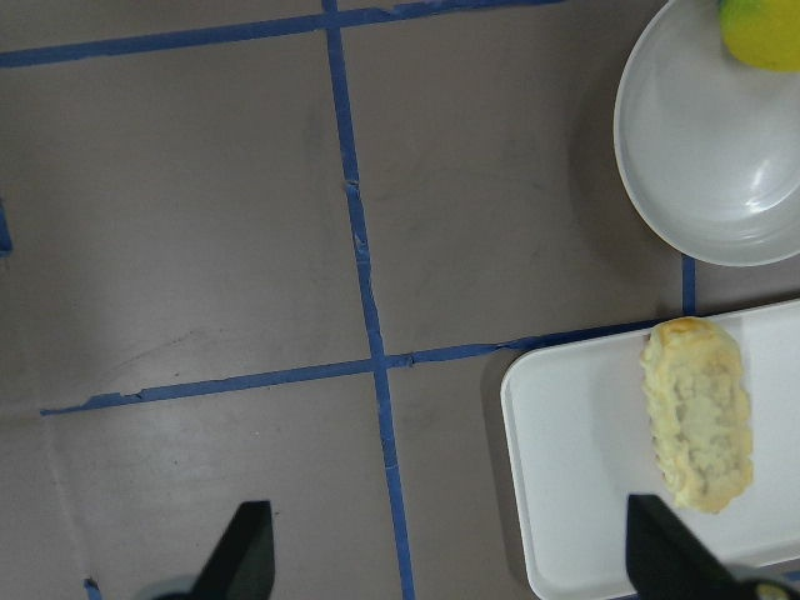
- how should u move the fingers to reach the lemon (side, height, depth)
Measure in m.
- The displacement from the fingertips to the lemon in the end-effector frame is 0.206 m to the right, 0.202 m up and 0.217 m forward.
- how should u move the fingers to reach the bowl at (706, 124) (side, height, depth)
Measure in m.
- The displacement from the fingertips to the bowl in the end-effector frame is 0.202 m to the right, 0.153 m up and 0.269 m forward.
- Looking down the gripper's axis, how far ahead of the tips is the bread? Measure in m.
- The forward distance from the fingertips along the approach axis to the bread is 0.245 m.
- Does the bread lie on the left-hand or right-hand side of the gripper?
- To reach the bread, the hand has to go right.
